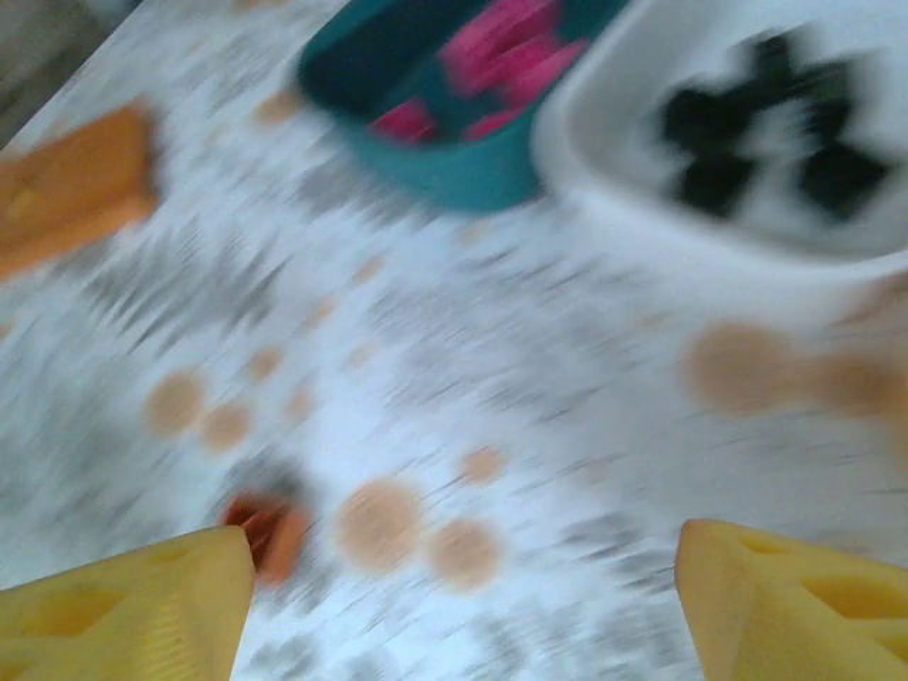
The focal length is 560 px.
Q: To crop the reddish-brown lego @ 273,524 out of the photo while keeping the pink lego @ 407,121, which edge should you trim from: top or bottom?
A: bottom
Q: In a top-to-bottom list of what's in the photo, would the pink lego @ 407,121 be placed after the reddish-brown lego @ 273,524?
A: no
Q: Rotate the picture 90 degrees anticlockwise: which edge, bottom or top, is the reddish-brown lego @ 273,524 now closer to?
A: bottom
